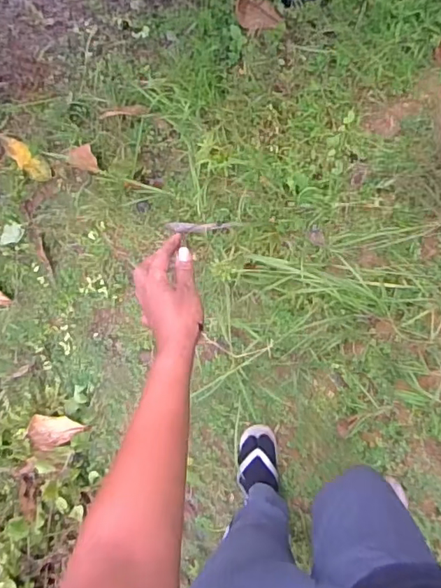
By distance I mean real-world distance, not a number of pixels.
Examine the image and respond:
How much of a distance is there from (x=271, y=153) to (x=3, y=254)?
2.872 ft

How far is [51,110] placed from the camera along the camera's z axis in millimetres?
1620

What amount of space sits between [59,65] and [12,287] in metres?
0.741

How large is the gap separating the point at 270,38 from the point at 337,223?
21.64 inches

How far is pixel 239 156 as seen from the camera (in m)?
1.339

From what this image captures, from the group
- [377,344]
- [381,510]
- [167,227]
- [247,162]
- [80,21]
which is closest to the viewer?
[381,510]

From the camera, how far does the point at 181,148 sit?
1.538m

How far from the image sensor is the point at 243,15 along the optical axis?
1422 mm

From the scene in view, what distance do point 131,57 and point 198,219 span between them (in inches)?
23.59

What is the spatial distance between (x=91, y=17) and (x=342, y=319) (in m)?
1.315

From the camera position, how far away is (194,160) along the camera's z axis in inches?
56.54

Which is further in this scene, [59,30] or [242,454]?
[59,30]

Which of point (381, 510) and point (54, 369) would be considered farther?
point (54, 369)

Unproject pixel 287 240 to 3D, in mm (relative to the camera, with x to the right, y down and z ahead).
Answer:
(170, -136, 1319)

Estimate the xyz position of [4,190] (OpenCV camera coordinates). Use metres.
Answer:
(-0.656, -0.313, 1.593)

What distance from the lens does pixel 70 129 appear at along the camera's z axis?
61.54 inches

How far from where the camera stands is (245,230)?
53.30 inches

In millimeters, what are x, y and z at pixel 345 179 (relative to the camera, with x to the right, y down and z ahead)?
(305, -279, 1266)

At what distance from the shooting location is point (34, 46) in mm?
1779

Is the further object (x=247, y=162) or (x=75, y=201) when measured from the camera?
(x=75, y=201)

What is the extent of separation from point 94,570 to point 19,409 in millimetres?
1315

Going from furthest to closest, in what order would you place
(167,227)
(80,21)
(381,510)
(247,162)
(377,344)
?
1. (80,21)
2. (167,227)
3. (247,162)
4. (377,344)
5. (381,510)

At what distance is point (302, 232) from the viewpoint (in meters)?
1.297
